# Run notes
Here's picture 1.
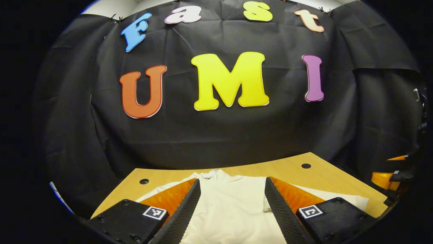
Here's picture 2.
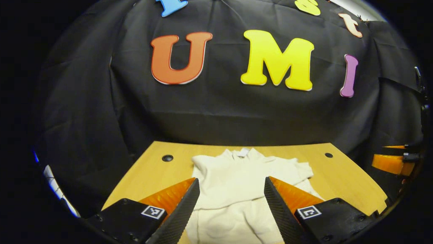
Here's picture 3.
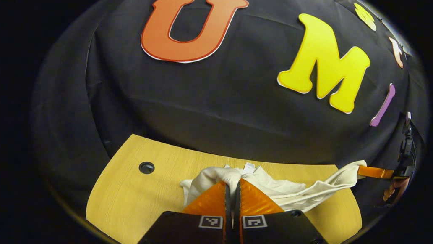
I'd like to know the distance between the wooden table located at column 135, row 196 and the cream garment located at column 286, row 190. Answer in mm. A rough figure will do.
468 mm or so.

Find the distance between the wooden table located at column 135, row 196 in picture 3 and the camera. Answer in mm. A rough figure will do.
I'd say 259 mm.

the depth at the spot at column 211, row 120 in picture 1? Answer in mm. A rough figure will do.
586 mm from the camera.

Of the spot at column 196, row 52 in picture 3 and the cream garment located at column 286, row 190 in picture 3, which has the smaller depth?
Looks like the spot at column 196, row 52 in picture 3.

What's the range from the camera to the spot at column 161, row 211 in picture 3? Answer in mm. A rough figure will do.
Close to 246 mm.

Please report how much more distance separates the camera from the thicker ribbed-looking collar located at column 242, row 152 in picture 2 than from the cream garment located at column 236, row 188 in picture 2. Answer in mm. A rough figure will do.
Around 217 mm, I think.

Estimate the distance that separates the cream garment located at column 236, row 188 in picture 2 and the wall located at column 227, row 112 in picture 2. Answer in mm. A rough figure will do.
Somewhere around 353 mm.

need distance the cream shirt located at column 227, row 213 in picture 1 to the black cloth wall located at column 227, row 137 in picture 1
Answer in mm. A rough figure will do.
~371 mm

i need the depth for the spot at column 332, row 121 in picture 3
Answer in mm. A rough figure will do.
Somewhere near 332 mm.

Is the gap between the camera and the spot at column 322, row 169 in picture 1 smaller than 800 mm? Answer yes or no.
Yes

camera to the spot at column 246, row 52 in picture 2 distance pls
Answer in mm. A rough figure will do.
Estimated at 467 mm.

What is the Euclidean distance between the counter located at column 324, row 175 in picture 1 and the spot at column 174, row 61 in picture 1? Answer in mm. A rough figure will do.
Somewhere around 876 mm.

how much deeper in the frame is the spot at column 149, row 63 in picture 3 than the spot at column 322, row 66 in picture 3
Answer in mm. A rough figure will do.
by 65 mm

